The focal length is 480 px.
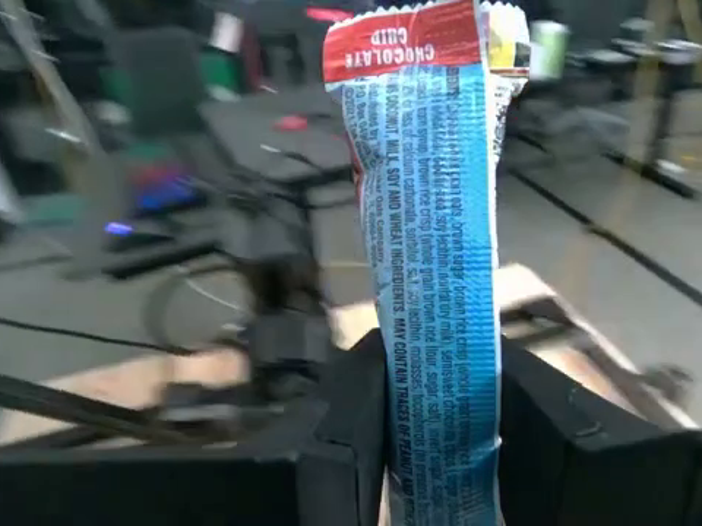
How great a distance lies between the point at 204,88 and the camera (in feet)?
9.52

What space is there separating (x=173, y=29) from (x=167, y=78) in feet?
1.01

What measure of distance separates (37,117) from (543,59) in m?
3.14

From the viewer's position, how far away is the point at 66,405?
1.577 feet

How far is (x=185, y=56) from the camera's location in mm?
2856

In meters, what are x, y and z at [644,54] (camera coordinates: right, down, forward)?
(1.391, -0.989, 2.121)

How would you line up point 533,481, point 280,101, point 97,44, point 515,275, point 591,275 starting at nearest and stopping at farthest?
1. point 533,481
2. point 515,275
3. point 280,101
4. point 591,275
5. point 97,44

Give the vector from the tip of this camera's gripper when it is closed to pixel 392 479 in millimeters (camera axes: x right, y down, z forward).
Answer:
(-12, 21, -23)

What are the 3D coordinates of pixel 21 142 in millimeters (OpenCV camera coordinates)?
(-2140, -786, 3234)

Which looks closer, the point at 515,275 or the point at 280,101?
the point at 515,275

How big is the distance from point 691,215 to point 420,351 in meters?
3.00

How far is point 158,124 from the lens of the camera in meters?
2.77

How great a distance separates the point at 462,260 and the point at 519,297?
26.61 inches

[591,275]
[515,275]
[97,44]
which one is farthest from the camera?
[97,44]

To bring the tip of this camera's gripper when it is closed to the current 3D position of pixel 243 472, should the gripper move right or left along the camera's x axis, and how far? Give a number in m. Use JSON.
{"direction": "left", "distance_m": 0.027}

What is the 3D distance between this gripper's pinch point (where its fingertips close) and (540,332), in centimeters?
58.3

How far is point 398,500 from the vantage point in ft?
0.28

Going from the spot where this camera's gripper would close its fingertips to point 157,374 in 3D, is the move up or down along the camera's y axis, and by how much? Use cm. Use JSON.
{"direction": "down", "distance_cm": 13.5}

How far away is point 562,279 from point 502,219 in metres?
0.63

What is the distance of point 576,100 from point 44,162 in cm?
391.8

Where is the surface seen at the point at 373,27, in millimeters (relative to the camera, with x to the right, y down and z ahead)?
(4, -43, 85)

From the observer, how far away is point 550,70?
6.911 ft

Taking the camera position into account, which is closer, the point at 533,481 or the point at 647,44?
the point at 533,481

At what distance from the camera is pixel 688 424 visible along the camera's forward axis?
48.7 centimetres

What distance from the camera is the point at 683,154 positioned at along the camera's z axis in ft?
9.83

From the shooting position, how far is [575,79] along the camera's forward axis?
2183 mm

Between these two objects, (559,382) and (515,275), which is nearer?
(559,382)
